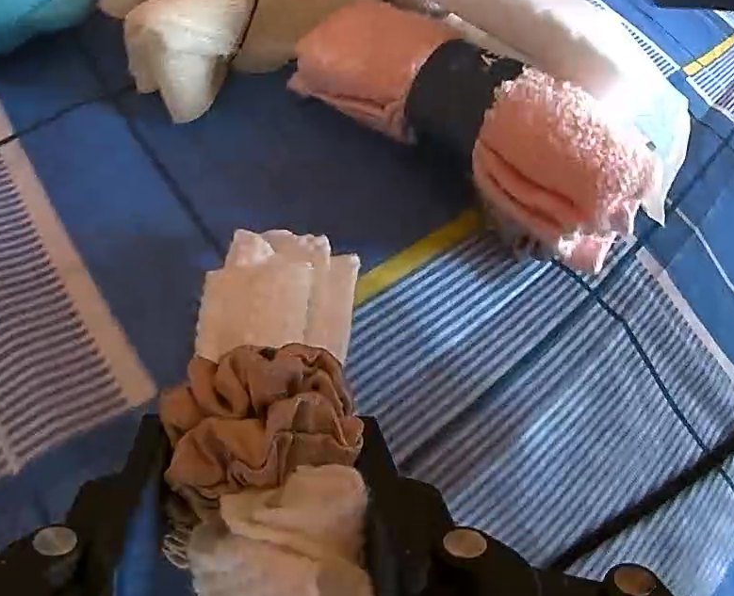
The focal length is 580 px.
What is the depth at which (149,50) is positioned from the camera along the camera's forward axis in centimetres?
15.9

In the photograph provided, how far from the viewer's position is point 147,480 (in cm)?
9.0

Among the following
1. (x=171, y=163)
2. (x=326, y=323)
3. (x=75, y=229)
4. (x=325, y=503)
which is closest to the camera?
(x=325, y=503)

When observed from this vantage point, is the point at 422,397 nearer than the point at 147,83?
Yes

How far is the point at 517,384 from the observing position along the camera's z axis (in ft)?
0.545

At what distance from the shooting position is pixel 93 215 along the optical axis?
0.519 feet

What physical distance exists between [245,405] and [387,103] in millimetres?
113

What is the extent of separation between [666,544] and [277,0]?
0.725ft

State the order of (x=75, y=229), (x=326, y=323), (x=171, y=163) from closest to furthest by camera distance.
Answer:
1. (x=326, y=323)
2. (x=75, y=229)
3. (x=171, y=163)

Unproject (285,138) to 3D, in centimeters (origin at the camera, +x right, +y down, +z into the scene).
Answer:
(-2.7, -5.4, 19.2)

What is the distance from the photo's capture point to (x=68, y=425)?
12.8cm

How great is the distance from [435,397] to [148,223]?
9.7cm

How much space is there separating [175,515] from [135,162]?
118 mm

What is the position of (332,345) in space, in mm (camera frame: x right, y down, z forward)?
(-8, 10, 126)

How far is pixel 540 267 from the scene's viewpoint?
192 millimetres

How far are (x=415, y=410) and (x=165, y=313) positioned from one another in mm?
73

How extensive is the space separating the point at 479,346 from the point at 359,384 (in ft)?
0.128

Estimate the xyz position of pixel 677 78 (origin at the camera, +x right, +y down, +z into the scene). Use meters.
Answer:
(0.196, -0.128, 0.299)

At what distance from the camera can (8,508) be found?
0.113 metres

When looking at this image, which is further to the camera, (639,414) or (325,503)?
(639,414)

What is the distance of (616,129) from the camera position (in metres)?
0.156

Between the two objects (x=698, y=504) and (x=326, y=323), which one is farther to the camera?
(x=698, y=504)

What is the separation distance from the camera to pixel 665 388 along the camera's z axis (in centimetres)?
18.3
